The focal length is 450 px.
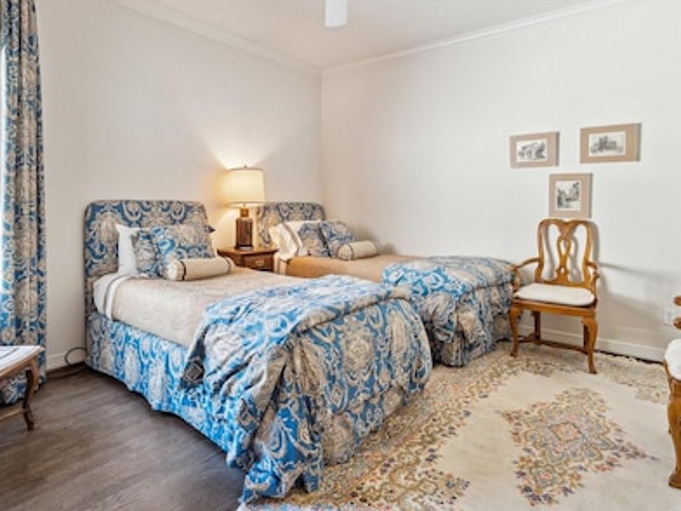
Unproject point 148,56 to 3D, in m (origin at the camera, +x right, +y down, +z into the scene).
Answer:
(-1.58, -1.64, 3.53)

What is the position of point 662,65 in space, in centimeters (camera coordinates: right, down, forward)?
(242, -144, 329)

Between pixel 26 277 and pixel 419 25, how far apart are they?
3.66 m

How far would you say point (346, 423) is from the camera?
7.09 feet

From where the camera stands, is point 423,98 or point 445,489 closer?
point 445,489

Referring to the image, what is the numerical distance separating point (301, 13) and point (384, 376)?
3.02 metres

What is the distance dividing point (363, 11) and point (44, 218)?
9.51 feet

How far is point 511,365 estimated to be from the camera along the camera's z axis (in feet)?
11.1

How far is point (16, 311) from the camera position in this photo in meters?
2.73

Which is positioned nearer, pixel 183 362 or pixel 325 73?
pixel 183 362

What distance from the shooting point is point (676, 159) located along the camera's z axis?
331 cm

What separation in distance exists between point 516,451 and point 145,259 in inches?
101

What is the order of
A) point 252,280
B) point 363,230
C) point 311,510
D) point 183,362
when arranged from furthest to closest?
point 363,230
point 252,280
point 183,362
point 311,510

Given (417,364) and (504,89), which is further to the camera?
(504,89)

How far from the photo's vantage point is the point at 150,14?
3493 millimetres

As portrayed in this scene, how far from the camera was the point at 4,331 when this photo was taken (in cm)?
266

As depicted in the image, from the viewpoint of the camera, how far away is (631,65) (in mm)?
3406

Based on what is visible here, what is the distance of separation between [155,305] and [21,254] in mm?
906

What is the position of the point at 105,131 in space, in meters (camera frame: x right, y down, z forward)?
(-1.80, -0.96, 3.33)

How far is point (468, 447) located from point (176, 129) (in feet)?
10.7

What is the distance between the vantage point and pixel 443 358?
3.34 metres

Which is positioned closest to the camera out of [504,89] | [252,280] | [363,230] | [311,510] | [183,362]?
[311,510]

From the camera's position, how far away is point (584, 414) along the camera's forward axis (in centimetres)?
264
